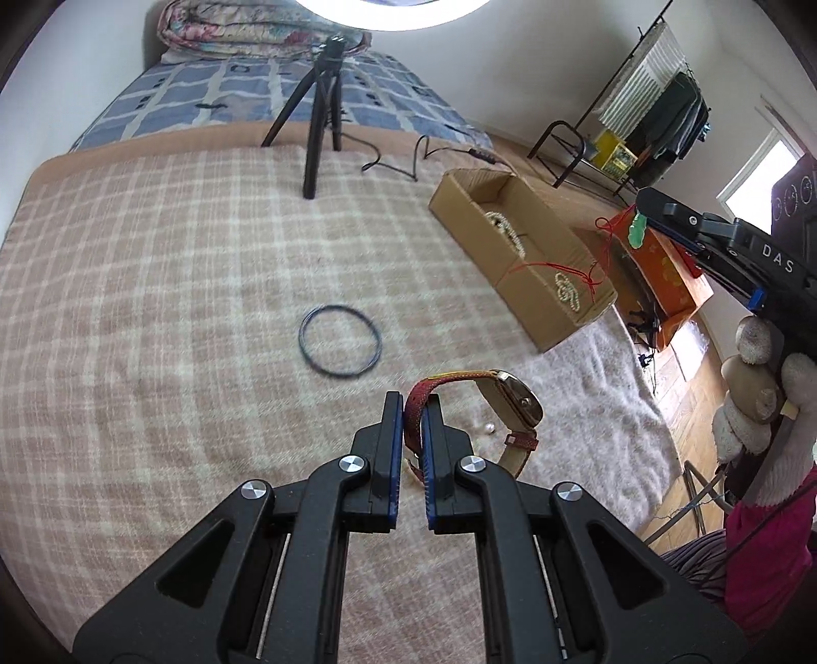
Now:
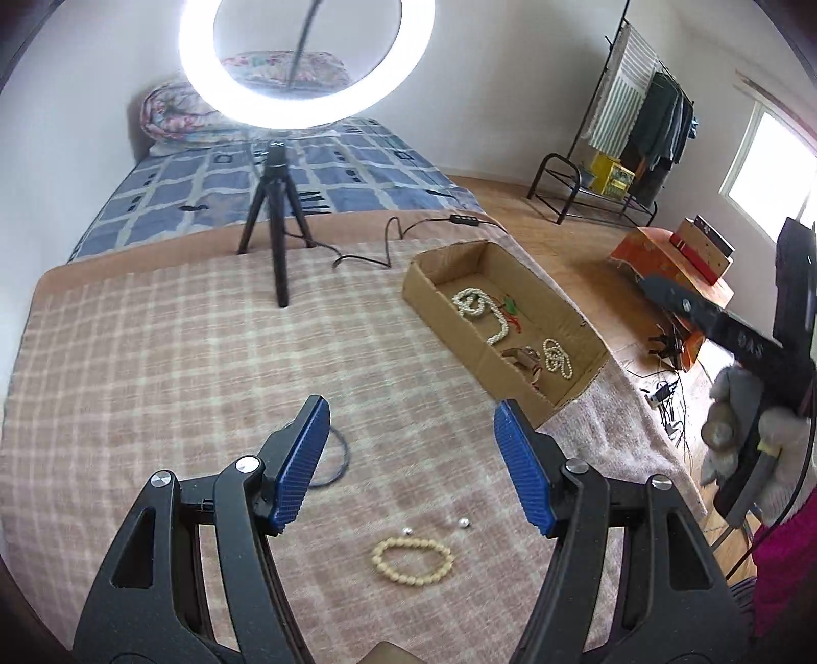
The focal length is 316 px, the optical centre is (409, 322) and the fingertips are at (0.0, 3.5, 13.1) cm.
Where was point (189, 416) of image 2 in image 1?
[201, 296]
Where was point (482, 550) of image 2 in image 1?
[505, 460]
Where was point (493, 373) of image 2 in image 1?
[518, 287]
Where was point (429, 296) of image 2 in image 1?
[461, 207]
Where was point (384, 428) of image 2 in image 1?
[415, 323]
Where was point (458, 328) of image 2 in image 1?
[489, 240]
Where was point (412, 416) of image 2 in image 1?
[441, 315]
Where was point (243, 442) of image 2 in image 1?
[265, 325]
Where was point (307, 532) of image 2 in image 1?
[335, 428]
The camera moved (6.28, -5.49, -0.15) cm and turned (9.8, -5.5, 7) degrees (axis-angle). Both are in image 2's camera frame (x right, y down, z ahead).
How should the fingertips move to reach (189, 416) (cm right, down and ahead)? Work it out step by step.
Match in image 1: (201, 296)
Lens distortion: too large to triangulate
Depth ≈ 24.8 cm
Right of the camera ≈ -21.9 cm
Down from the camera ≈ 9.4 cm
From the fingertips = (right, down, depth) - fingertips = (-21.9, 9.4, 24.8) - (0.0, 3.5, 13.1) = (-21.9, 5.9, 11.7) cm
Is that point where the fingertips would close? no
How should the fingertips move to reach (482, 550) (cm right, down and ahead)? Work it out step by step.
Match in image 1: (505, 460)
Lens distortion: large, but it mostly cancels out here
With the camera's turn undone = (505, 460) rotated by (-9.8, 5.5, -7) degrees = (573, 520)
Shift in x = 573 - 482 = 91 px
Pixels from centre = 573 - 409 = 164 px
Depth = (focal length × move right - pixels from centre × move ahead) / shift = (316 × 6.28 - 164 × (-0.15)) / 91 = (1984.48 - (-24.6)) / 91 = 2009.08 / 91 = 22.1 cm
Right of the camera ≈ 6.5 cm
Down from the camera ≈ 20.3 cm
From the fingertips = (right, down, depth) - fingertips = (6.5, 20.3, 22.1) - (0.0, 3.5, 13.1) = (6.5, 16.8, 9.0) cm
Is that point where the fingertips would close? no
